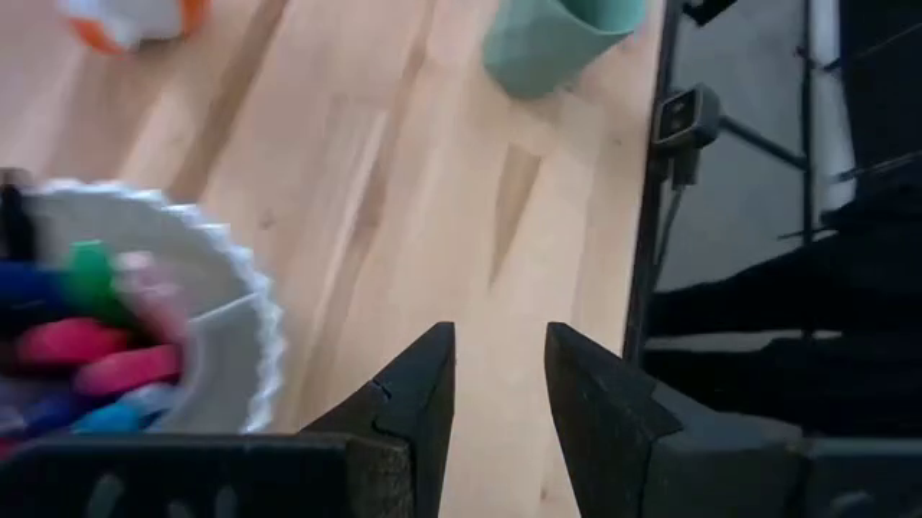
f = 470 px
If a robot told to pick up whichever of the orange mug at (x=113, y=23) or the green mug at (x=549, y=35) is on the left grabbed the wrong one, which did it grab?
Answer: The green mug
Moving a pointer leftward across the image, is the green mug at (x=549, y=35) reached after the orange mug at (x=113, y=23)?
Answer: No
